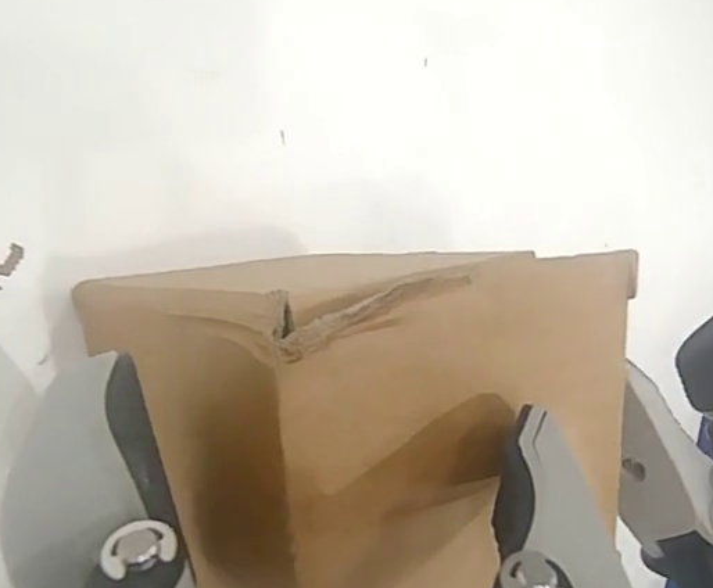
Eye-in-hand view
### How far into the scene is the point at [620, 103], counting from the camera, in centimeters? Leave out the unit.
38.7

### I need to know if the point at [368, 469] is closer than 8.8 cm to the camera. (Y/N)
N.

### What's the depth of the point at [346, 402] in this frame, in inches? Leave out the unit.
4.6

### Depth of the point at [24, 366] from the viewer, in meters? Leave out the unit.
0.155

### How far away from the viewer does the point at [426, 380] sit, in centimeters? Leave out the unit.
12.4

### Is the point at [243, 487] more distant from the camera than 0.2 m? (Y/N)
N.

